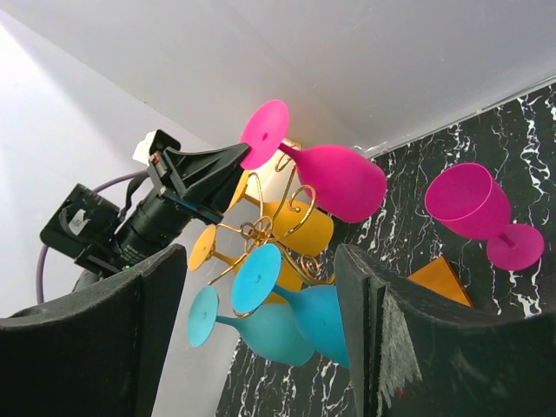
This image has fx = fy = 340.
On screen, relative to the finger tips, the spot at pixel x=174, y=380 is lower.
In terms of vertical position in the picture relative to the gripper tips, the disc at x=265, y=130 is further up.
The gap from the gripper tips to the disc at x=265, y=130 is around 0.214 m.
